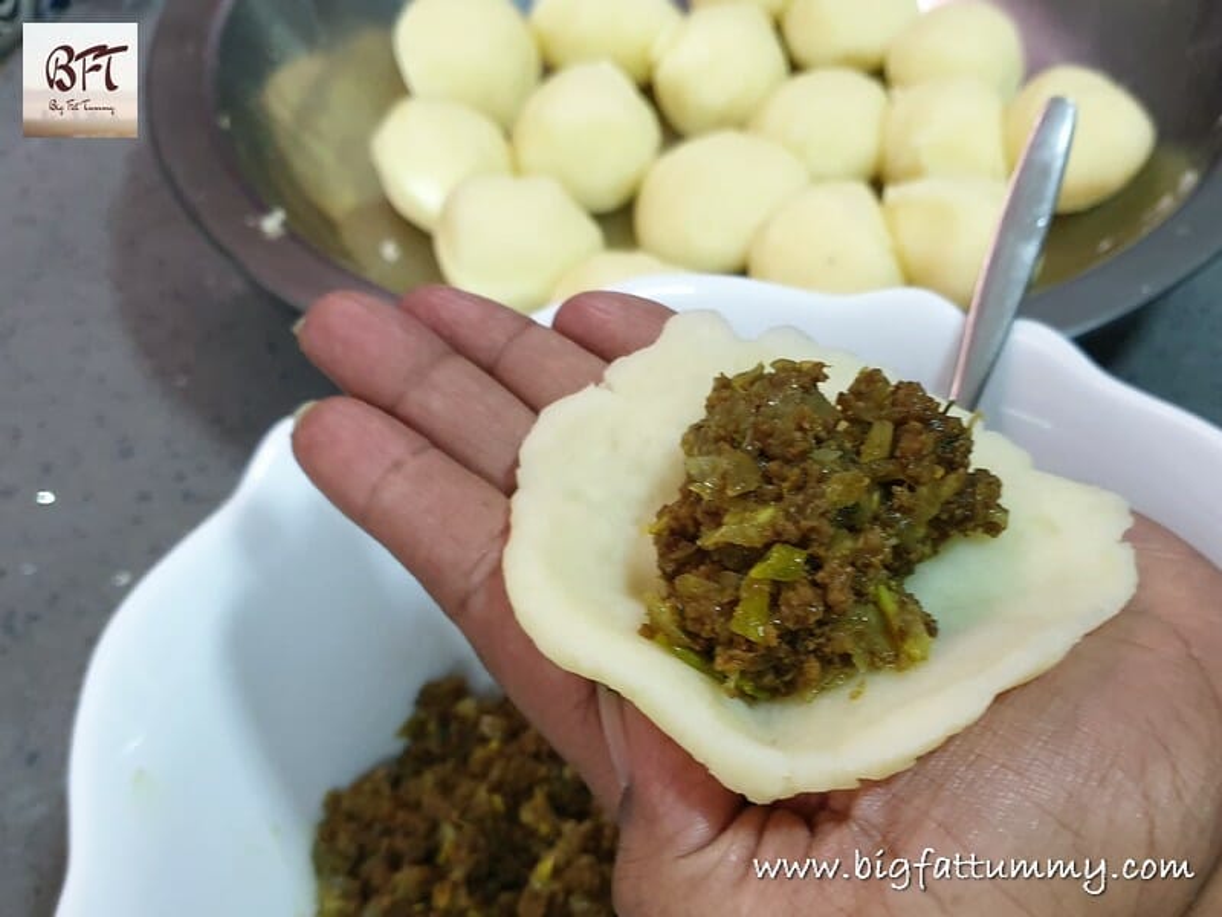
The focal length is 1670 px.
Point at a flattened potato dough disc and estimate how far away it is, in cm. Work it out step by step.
Position in the image: (830, 731)
Endpoints: (514, 511), (1073, 644)
Apparent size = √((1073 − 514)² + (644 − 511)²) = 575 px
True size ≈ 8.5 cm
Distance from the camera = focal length × true size / apparent size = 1670 × 8.5 / 575 = 24.7 cm
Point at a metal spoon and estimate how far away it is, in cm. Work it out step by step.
Position in the image: (1013, 249)
Endpoints: (961, 405), (1065, 100)
Apparent size = √((1065 − 961)² + (405 − 100)²) = 322 px
True size ≈ 5.9 cm
Distance from the camera = focal length × true size / apparent size = 1670 × 5.9 / 322 = 30.6 cm
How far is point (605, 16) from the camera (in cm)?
43.2
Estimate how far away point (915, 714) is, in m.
0.227
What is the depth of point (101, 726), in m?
0.261
